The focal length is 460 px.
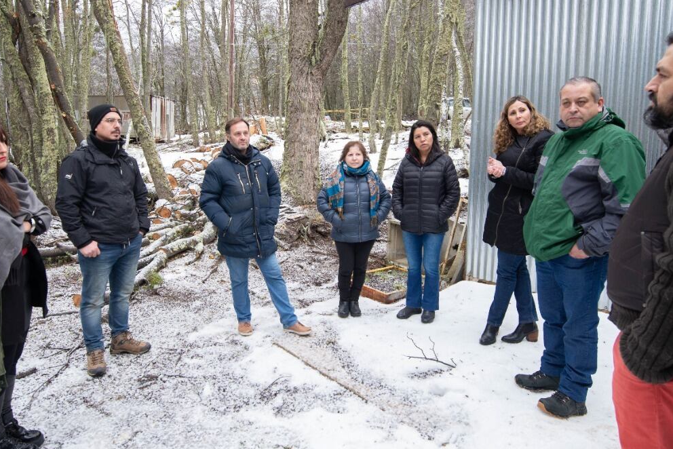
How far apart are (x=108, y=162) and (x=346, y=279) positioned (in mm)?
2402

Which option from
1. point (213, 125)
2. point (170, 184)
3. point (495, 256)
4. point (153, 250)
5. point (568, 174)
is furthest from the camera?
point (213, 125)

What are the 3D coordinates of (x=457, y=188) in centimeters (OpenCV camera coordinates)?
(110, -33, 429)

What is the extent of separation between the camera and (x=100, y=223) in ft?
11.0

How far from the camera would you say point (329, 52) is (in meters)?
7.42

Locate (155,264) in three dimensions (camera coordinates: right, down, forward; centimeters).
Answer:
(-230, 50, 581)

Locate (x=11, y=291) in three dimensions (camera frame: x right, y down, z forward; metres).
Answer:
(-1.72, 0.36, 2.40)

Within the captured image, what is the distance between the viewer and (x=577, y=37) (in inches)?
173

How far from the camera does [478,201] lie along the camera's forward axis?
17.4 feet

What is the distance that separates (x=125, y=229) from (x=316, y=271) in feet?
10.0

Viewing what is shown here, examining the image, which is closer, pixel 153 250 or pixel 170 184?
pixel 153 250

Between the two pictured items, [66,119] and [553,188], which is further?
[66,119]

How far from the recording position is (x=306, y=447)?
8.94ft

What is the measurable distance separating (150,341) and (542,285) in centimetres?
324

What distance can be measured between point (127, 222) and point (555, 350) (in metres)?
3.19

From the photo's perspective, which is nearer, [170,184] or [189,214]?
[189,214]

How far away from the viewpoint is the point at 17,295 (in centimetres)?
243

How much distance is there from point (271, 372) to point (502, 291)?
1957 mm

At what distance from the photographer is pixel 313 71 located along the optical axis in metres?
7.45

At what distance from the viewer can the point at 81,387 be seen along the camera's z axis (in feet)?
11.1

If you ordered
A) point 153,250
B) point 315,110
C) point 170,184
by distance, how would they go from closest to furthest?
point 153,250 < point 315,110 < point 170,184

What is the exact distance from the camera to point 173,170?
41.7ft

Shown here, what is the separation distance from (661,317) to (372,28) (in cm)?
3375
